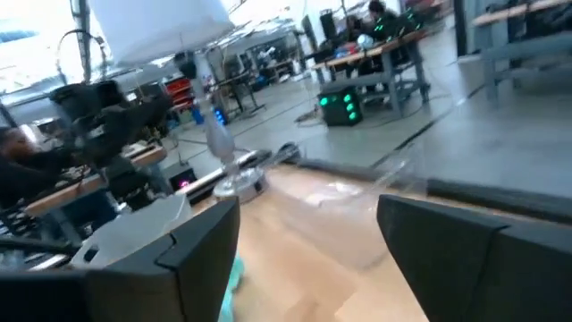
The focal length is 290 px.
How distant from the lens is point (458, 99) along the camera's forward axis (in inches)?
125.66

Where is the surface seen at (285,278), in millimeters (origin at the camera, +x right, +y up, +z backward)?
(2, -160, -392)

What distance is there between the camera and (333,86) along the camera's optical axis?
3.801 metres

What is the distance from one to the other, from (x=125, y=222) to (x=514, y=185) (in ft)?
6.401

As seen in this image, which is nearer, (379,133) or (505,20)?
(505,20)

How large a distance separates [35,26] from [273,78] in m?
3.656

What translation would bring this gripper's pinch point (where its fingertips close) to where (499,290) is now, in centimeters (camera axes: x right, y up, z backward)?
(3.1, -0.7, 5.3)

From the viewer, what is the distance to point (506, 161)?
1.874m

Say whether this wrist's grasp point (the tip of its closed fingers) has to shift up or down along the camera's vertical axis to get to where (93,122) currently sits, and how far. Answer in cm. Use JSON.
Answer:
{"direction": "up", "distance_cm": 7.7}

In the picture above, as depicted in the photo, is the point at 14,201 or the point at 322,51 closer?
the point at 14,201

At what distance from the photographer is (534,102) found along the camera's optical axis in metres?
2.492

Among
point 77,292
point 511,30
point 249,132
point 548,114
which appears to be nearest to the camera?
point 77,292

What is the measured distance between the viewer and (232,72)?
5641mm

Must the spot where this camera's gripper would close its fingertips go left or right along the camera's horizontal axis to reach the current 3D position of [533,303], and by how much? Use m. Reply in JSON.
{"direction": "right", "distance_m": 0.032}

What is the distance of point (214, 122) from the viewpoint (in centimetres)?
65.5

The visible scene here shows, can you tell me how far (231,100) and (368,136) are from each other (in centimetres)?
344.4

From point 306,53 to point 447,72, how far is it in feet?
7.019

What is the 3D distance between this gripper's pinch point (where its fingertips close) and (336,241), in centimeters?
34.2

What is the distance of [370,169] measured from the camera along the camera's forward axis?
1.880 ft

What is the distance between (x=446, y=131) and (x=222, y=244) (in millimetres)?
2905

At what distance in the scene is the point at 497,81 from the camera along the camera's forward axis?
275.2cm

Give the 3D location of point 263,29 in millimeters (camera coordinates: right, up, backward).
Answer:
(-391, 2425, -5360)

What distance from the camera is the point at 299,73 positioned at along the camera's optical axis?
5753 millimetres

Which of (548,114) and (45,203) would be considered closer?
(45,203)

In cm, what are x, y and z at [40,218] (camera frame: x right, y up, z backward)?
(-140.7, -33.7, -166.3)

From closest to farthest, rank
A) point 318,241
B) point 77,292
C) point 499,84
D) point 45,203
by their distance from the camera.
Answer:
point 77,292
point 318,241
point 45,203
point 499,84

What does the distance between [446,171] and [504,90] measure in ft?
5.410
